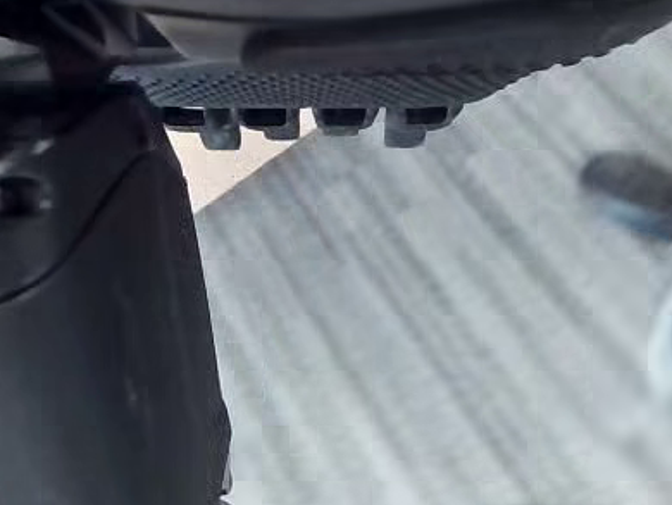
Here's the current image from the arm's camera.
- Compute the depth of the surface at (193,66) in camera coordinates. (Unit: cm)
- 6.4 cm.
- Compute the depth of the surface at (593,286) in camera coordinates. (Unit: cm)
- 58.2 cm.
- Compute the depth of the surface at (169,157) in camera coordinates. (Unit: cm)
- 6.3 cm.
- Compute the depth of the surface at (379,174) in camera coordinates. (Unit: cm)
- 68.1 cm.
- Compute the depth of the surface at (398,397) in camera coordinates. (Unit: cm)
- 64.3 cm.
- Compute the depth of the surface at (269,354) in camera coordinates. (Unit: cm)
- 71.8 cm.
